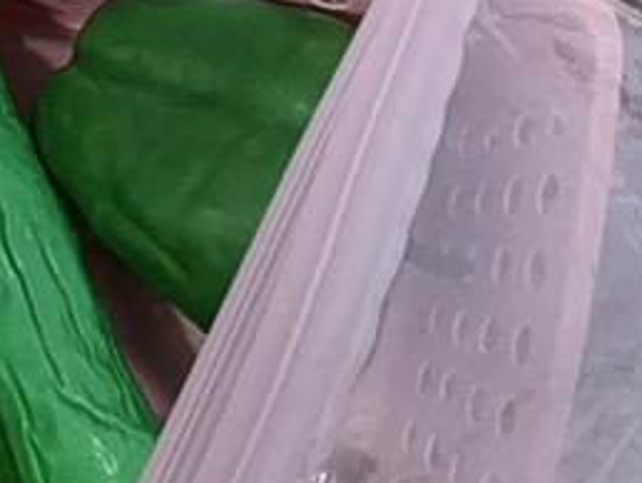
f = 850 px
Is the point at (140, 354) nearer to the point the photo was taken from than the point at (215, 232)? True or false? false
What's the range from the camera to the point at (158, 140)? A rough figure will do. Looking through the camera, the point at (158, 140) is about 16 cm away.
Depth check: which is nearer the camera, the point at (135, 357) or the point at (162, 227)? Out of the point at (135, 357) and the point at (162, 227), closest to the camera is the point at (162, 227).
Are the camera and the point at (60, 192) separated by more than 40 cm? True or false? false
Tell me the distance from the viewpoint to the point at (588, 143). A rough figure will do. By my estimate, the point at (588, 143) is 15 cm from the camera.
What is the direct line distance between the point at (215, 232) and the point at (60, 192)? A rough figure will do. distance from the point at (215, 232) to the point at (60, 192) is roughly 4 cm
